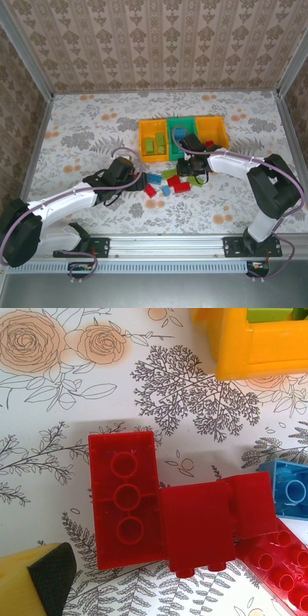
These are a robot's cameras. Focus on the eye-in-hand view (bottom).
<question>Please estimate how far the red bricks at pixel (194, 527) lies ahead of the gripper tips along its pointing axis. [centimetres]</question>
<answer>2.2 centimeters</answer>
